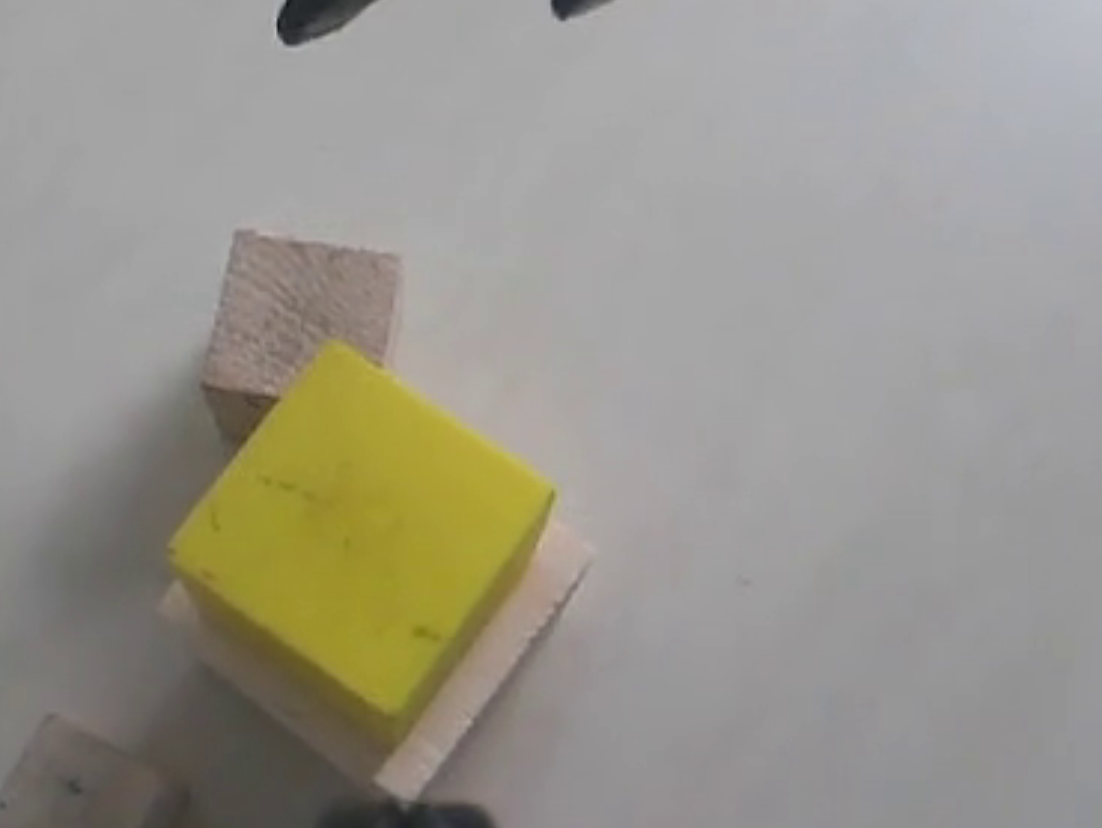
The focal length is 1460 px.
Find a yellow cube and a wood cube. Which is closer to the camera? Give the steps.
Yellow cube: at (358, 543), depth ≈ 30.0 cm
Wood cube: at (81, 805), depth ≈ 38.7 cm
Depths: 30.0 < 38.7
Answer: yellow cube
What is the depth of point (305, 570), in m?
0.299
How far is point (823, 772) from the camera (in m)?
0.428
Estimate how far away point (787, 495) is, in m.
0.449
